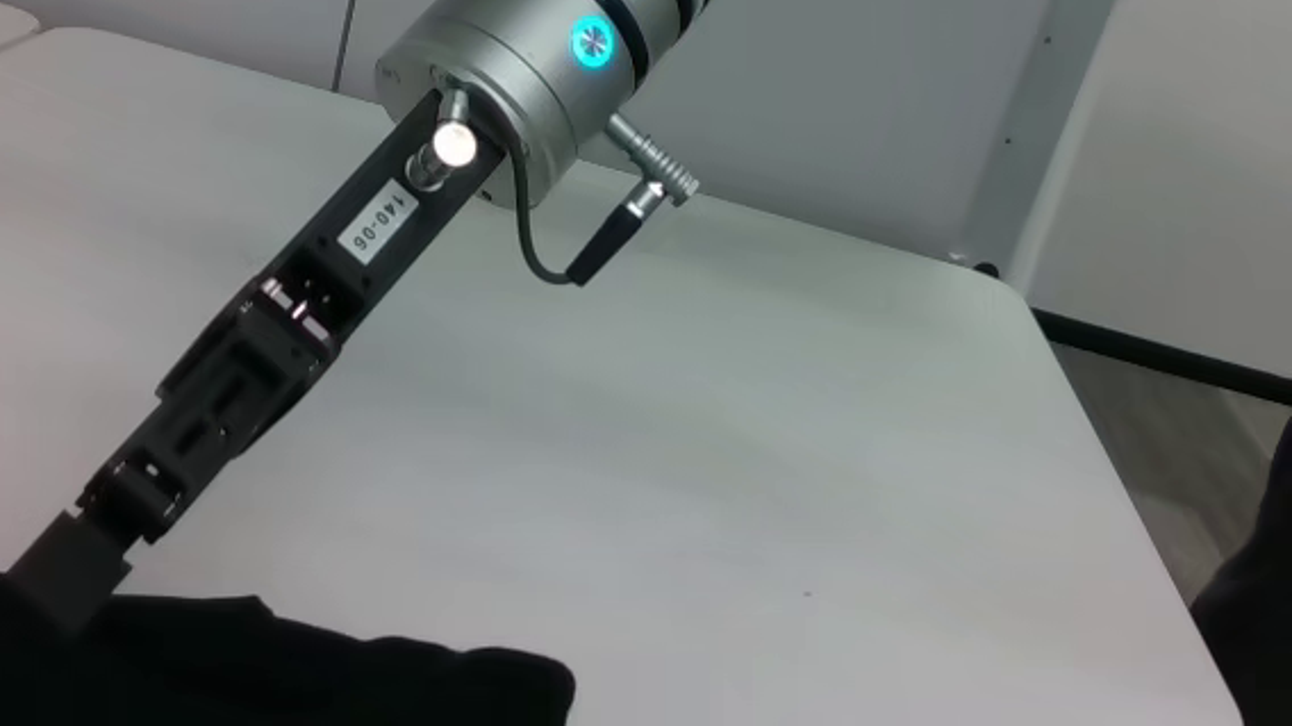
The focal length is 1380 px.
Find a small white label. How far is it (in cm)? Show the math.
Pixel: (378, 221)
Edge pixels: (350, 254), (407, 189)
Span in the image = √((407 - 350)² + (254 - 189)²) = 86 px
Actual span ≈ 2.2 cm
Depth = focal length × actual span / span in the image = 1380 × 2.2 / 86 = 35.3 cm
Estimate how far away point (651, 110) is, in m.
0.811
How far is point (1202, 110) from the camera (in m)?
2.418
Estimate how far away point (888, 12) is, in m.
0.778
